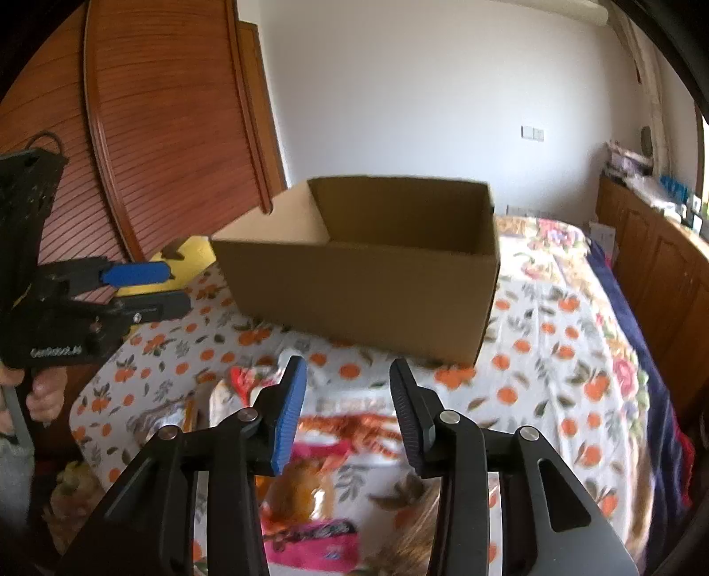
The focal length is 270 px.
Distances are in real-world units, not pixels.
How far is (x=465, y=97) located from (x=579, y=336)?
1804 mm

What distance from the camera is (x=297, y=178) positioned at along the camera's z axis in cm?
215.9

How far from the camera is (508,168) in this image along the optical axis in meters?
1.506

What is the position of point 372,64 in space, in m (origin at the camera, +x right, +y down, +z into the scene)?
(0.175, -1.582, 1.387)

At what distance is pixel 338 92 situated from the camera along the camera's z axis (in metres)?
1.597

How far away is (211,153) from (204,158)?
0.134 feet

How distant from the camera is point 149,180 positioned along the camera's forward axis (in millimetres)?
631

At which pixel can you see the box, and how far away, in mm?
(355, 293), 241 mm

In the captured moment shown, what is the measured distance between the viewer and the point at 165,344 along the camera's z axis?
12.93 inches

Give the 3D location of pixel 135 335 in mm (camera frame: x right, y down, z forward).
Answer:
(-354, 70, 351)

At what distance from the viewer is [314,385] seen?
0.241 m

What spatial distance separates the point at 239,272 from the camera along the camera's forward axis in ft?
0.967

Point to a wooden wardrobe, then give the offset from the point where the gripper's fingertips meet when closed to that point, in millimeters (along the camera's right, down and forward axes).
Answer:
(169,133), offset (-598, -571, 518)

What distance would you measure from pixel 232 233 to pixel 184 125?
770 mm

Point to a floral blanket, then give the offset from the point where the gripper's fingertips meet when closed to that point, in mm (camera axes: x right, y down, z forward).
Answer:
(554,239), offset (870, -262, 759)

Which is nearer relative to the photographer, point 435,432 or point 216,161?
point 435,432

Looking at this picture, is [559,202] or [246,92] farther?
[559,202]

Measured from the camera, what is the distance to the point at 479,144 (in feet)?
4.899

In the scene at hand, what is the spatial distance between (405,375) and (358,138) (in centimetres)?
205.8

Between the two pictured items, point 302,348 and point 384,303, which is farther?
point 302,348
